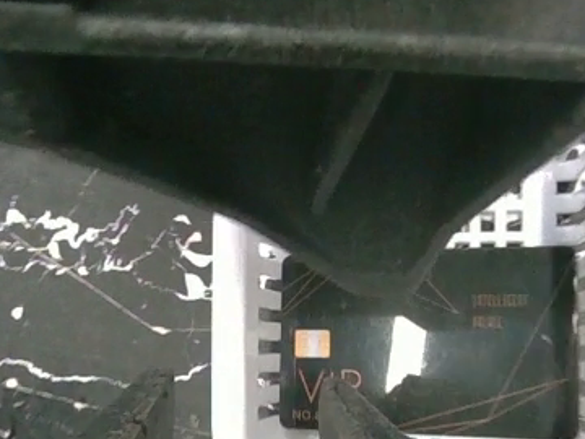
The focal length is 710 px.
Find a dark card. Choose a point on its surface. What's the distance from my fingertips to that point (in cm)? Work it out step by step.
Where the fingertips would meet: at (242, 391), depth ≈ 14.9 cm
Dark card: at (460, 356), depth ≈ 20.3 cm
Forward = object depth - fingertip depth = 20.3 - 14.9 = 5.4 cm
Right of the fingertips ≈ 6.2 cm
Down from the fingertips ≈ -0.3 cm
Total distance = √(forward² + right² + down²) = √(5.4² + 6.2² + (-0.3)²) = 8.2 cm
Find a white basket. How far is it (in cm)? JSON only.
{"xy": [574, 207], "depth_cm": 20.3}
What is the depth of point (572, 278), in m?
0.194
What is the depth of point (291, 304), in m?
0.220
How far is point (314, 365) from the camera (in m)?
0.216
